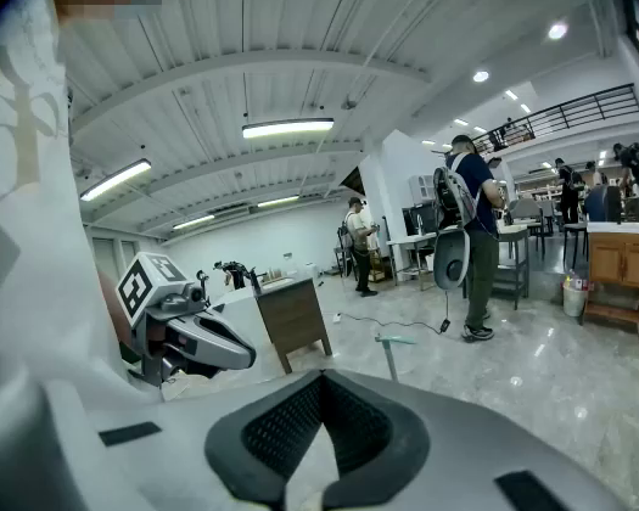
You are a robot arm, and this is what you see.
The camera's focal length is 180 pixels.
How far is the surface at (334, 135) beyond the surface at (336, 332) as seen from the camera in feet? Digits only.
3.6

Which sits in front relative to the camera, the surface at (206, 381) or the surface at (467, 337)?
surface at (467, 337)

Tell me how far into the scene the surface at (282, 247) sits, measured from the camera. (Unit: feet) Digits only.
16.3

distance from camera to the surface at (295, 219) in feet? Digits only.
16.7

